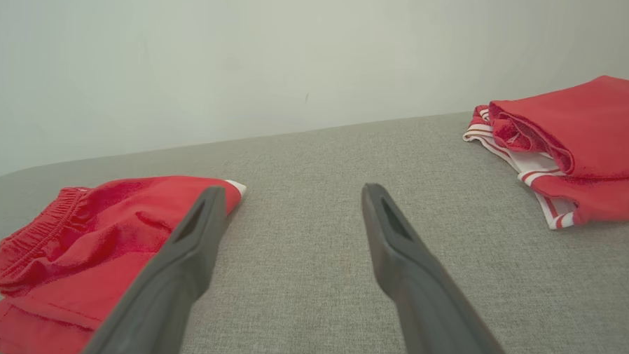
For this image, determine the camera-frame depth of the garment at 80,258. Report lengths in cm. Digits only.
22.3
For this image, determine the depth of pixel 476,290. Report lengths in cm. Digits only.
20.0
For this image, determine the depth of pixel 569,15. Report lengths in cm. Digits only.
50.7
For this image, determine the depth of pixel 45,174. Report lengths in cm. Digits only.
47.7
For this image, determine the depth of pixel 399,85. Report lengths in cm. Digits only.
58.6
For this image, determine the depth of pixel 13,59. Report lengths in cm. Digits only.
63.9
